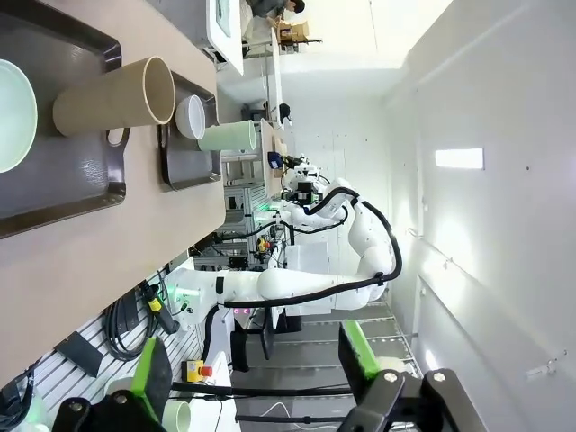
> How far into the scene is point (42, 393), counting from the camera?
The depth of point (42, 393) is 41.5 centimeters.
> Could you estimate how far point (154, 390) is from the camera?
In camera coordinates, point (154, 390) has a depth of 11.3 centimeters.
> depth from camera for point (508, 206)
From where the picture was taken, point (508, 206) is about 195.7 centimeters away.
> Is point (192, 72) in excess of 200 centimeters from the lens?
No
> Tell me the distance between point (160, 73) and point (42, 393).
Point (160, 73) and point (42, 393) are 57.2 centimeters apart.
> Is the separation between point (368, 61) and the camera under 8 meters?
Yes
